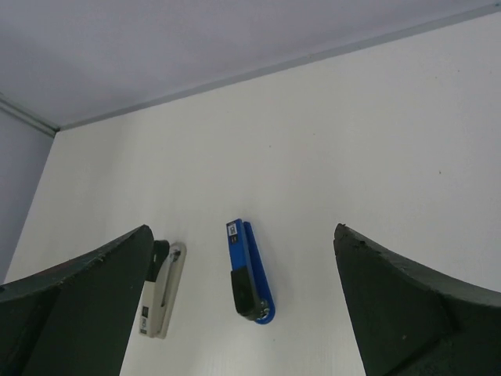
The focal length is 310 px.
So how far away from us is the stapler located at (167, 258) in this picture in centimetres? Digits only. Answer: 49.0
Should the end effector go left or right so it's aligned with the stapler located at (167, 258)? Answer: left
